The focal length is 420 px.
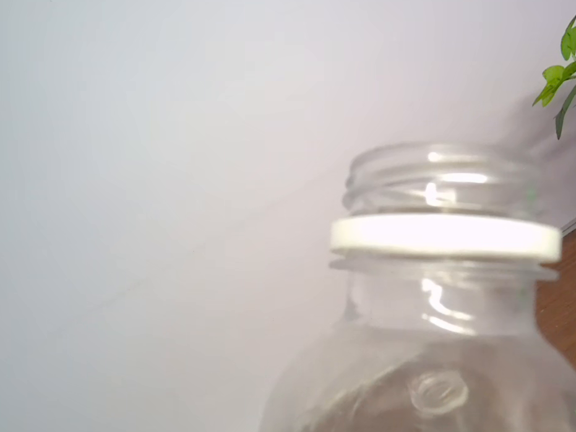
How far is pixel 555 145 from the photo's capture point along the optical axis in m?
0.677

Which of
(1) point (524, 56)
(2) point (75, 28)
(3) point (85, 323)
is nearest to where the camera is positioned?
(2) point (75, 28)

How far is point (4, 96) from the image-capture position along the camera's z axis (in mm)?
534

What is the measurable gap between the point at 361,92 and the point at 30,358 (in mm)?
524

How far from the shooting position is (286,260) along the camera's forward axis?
2.019 feet

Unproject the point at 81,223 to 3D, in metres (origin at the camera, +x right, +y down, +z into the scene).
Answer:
(-0.231, 0.015, 0.561)

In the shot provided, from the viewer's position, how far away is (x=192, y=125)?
56.8 centimetres

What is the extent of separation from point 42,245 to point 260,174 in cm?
25.8

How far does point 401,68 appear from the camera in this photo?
0.609 m

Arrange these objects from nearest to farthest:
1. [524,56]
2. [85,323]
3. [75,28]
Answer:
[75,28], [85,323], [524,56]

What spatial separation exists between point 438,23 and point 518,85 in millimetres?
166

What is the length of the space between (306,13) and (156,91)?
0.652 feet

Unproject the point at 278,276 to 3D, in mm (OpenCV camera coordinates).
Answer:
(-10, 84, 617)

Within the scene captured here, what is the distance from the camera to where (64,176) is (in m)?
0.552

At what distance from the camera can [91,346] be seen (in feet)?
1.912

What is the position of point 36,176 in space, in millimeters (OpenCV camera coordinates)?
(-263, -31, 547)

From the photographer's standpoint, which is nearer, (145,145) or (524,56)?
(145,145)

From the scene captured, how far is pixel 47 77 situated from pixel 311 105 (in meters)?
0.279

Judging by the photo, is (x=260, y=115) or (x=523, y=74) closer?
(x=260, y=115)

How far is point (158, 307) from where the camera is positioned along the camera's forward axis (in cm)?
59.2

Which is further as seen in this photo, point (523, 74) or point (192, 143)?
point (523, 74)

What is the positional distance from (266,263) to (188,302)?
0.113 meters

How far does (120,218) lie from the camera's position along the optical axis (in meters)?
0.568
